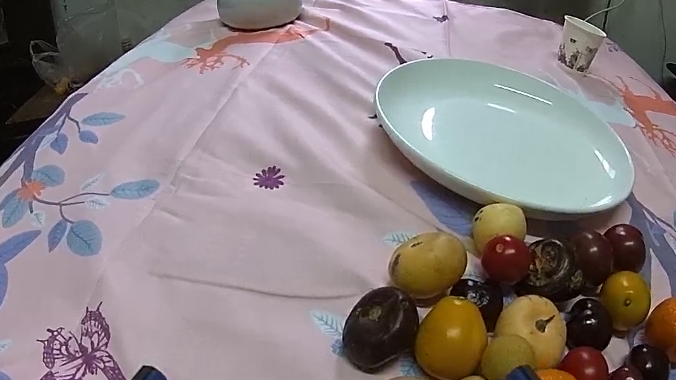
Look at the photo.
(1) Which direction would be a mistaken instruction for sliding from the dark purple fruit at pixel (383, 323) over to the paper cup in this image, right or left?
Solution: Left
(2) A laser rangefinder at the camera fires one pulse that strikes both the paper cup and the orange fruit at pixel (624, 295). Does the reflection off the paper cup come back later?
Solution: Yes
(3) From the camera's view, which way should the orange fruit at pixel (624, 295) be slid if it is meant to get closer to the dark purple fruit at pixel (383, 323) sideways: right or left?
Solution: Left
